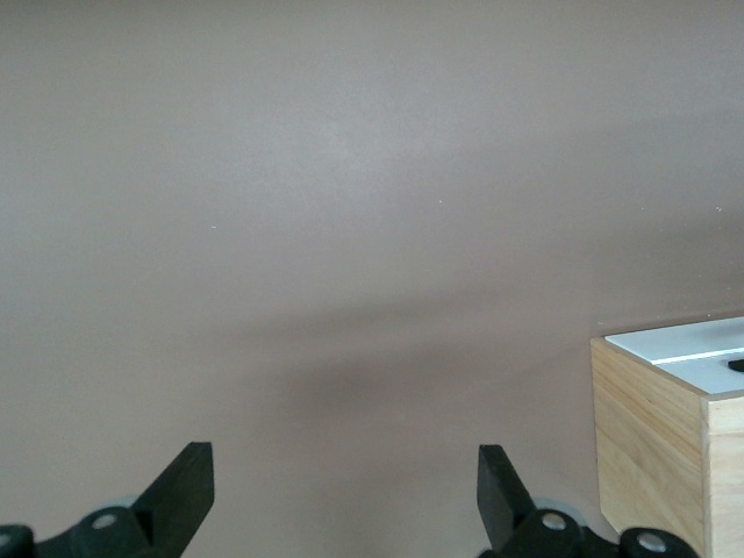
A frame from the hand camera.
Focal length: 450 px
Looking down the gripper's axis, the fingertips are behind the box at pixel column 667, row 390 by 10.8 in.
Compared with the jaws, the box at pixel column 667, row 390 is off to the right.
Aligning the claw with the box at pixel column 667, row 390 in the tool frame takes 11.8 in to the right and 2.6 in down.
